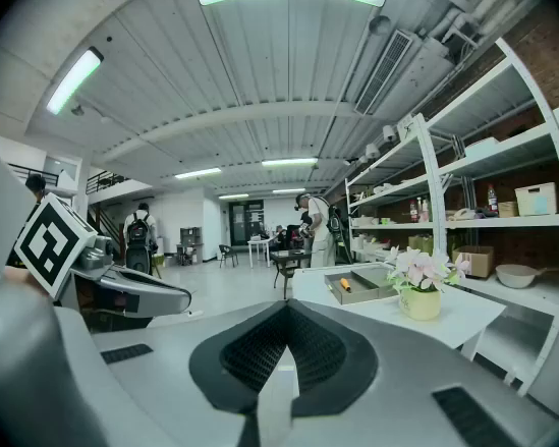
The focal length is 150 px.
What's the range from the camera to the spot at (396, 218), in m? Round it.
2.22 metres, roughly.

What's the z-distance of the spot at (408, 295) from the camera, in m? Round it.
I'd say 0.31 metres.

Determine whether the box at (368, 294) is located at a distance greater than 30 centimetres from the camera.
Yes.

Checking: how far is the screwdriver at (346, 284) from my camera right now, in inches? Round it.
About 22 inches.

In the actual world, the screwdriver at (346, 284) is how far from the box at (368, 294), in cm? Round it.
I'd say 12 centimetres.

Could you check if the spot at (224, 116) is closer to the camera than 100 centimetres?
No.

